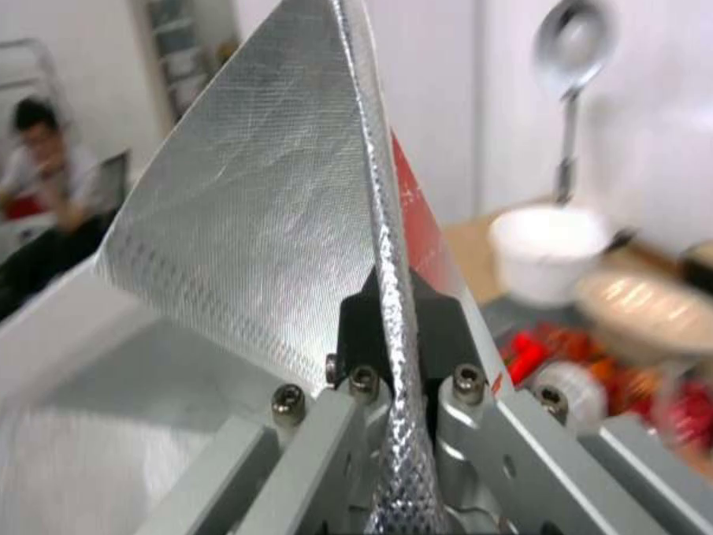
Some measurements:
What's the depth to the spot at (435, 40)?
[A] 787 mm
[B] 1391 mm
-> B
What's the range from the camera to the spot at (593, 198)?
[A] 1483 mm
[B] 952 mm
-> B
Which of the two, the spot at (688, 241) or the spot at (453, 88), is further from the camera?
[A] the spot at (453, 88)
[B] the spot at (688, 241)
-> A
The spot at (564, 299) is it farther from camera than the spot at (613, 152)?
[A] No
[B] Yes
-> A
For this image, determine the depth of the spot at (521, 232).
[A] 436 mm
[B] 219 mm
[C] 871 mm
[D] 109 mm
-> C
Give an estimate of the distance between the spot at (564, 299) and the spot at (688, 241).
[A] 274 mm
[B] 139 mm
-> A
